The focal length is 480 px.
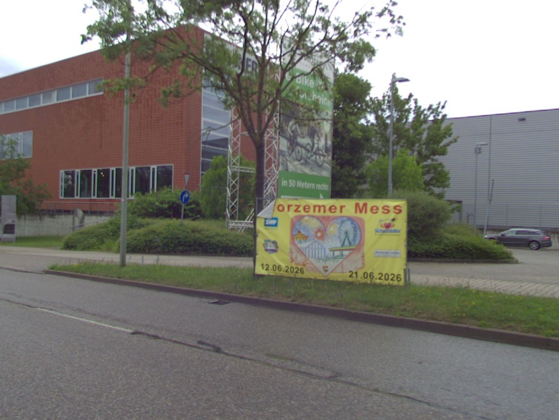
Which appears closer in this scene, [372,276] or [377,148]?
[372,276]

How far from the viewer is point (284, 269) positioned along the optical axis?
11127 mm

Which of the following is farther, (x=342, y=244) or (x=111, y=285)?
(x=111, y=285)

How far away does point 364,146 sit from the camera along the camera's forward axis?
2806cm

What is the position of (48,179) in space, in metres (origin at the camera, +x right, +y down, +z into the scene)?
(-22.08, -2.77, 44.65)

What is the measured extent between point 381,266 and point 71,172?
127ft

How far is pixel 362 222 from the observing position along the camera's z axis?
1043 centimetres

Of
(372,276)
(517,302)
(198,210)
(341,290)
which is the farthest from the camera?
(198,210)

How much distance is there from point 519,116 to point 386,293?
46.0 metres

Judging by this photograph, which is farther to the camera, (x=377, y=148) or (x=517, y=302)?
(x=377, y=148)

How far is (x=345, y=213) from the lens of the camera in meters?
10.6

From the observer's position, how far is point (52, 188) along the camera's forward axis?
4434 cm

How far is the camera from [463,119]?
169 ft

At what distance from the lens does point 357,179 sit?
98.1 ft

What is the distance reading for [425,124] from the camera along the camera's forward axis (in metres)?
33.0

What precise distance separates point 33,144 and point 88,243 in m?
28.3

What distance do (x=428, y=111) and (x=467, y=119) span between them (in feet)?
67.7

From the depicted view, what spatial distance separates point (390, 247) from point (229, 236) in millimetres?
11006

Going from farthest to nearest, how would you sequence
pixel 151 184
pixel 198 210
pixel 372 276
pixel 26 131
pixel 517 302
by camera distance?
1. pixel 26 131
2. pixel 151 184
3. pixel 198 210
4. pixel 372 276
5. pixel 517 302

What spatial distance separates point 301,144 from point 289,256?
467 inches

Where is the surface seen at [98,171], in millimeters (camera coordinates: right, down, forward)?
(-15545, -3210, 40454)

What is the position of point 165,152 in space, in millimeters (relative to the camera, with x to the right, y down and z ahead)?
(-8694, -4219, 36115)

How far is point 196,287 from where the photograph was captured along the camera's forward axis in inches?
434
